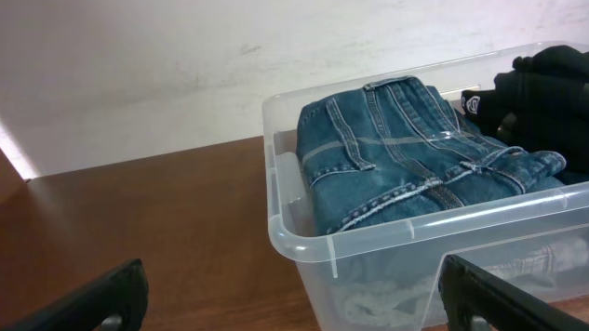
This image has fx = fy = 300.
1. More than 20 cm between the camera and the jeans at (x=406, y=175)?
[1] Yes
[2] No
[1] Yes
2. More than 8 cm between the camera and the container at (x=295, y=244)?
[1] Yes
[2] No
[1] Yes
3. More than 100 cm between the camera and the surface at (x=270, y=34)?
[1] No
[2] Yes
[1] No
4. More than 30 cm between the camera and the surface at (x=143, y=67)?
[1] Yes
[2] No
[1] Yes
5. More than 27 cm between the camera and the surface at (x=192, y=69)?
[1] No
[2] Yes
[2] Yes
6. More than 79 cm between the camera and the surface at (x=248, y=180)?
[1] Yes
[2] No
[2] No
